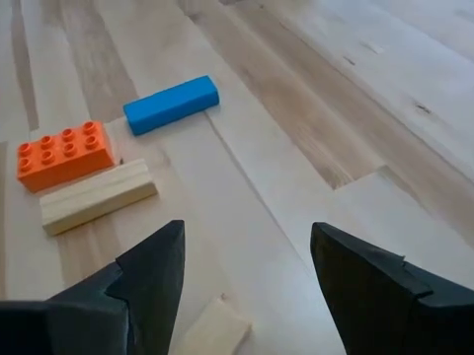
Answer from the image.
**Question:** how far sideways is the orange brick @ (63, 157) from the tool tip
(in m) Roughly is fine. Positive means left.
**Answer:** 0.12

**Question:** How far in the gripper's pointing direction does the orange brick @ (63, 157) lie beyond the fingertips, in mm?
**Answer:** 121

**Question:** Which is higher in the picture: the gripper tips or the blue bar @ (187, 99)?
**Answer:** the blue bar @ (187, 99)

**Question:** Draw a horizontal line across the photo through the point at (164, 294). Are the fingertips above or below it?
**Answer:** above

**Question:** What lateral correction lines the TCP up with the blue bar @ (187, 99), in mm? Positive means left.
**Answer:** 38

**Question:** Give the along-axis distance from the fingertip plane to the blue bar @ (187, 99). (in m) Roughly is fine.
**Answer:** 0.17

